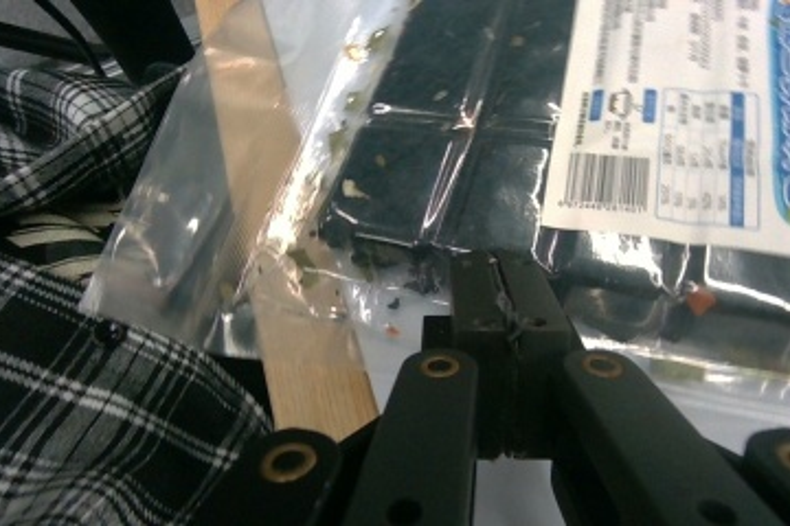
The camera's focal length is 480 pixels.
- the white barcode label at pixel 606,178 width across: 2cm
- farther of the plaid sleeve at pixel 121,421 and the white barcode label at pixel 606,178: the plaid sleeve
